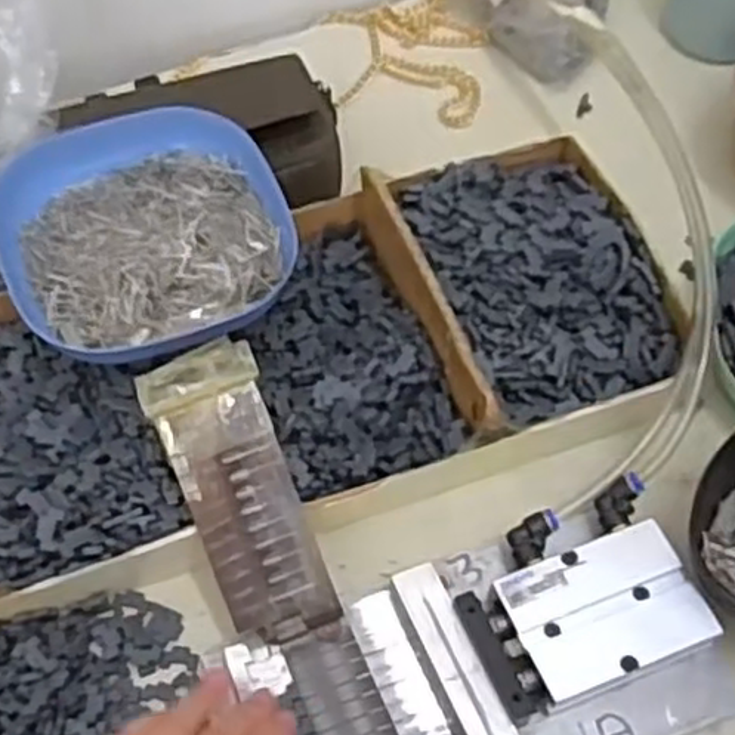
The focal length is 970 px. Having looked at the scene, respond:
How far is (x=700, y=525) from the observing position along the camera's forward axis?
46.4cm

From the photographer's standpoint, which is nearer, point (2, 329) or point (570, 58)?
point (2, 329)

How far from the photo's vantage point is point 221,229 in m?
0.517

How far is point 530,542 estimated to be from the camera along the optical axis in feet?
1.493

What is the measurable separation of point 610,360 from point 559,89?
0.741ft

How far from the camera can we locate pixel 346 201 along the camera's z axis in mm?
557

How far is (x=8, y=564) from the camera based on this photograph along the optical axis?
1.407 ft

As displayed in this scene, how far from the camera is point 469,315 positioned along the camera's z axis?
51.0 centimetres

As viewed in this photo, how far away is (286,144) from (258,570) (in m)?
0.252

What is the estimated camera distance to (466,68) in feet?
2.203

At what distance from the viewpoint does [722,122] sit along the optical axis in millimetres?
625

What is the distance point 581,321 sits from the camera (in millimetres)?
517

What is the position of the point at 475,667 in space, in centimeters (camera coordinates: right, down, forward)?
(4.8, 13.3, 41.9)

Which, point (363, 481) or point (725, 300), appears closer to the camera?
point (363, 481)

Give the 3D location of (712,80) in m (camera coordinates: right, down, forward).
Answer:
(0.206, -0.167, 0.637)

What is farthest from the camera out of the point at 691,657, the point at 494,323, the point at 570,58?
the point at 570,58

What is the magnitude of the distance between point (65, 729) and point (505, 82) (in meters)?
0.476

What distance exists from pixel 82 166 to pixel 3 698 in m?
0.280

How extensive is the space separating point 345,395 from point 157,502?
0.103 m

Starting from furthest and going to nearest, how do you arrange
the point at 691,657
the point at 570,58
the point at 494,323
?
the point at 570,58 > the point at 494,323 > the point at 691,657

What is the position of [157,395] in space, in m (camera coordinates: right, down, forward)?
(-0.097, 0.014, 0.448)

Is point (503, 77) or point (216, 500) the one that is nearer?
point (216, 500)

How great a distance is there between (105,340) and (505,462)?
208 millimetres
